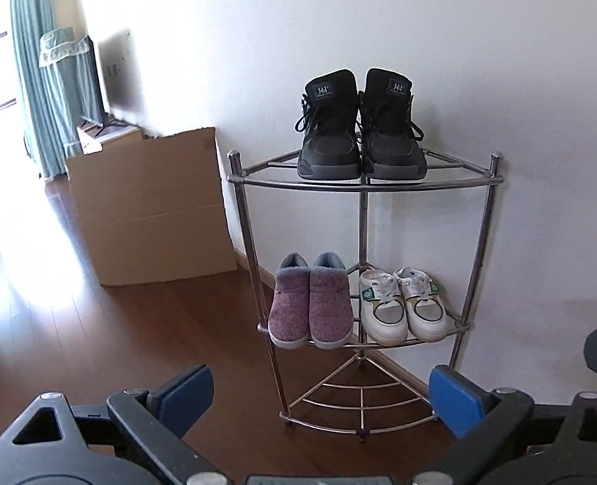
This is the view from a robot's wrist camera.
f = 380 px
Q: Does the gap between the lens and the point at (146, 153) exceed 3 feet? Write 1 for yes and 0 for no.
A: 1
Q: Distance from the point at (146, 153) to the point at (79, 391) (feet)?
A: 3.4 feet
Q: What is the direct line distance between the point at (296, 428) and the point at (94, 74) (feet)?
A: 8.7 feet
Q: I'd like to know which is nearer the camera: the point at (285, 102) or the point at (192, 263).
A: The point at (285, 102)
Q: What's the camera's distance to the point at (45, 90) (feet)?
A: 10.0 feet
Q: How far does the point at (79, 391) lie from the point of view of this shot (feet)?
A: 4.2 feet
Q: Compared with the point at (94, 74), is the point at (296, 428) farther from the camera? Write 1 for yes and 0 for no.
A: 0
